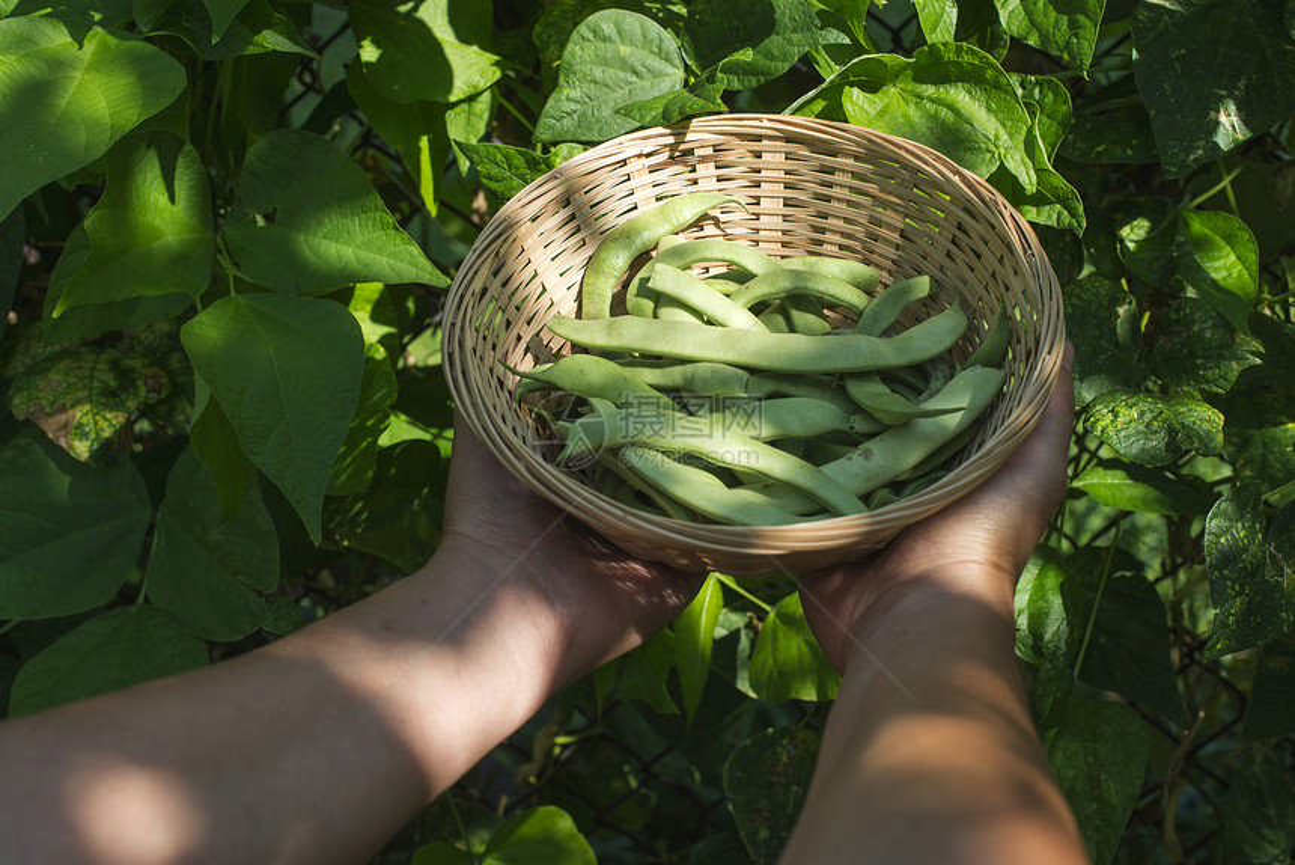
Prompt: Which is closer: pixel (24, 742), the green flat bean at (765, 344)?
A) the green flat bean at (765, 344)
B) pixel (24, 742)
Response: B

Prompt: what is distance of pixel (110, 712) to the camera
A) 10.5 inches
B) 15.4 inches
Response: B

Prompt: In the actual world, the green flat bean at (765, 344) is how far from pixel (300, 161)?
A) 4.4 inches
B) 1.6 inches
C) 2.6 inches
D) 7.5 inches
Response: D

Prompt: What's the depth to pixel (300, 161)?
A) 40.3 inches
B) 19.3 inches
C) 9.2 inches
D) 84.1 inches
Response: B

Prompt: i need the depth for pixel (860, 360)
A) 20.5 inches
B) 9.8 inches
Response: A

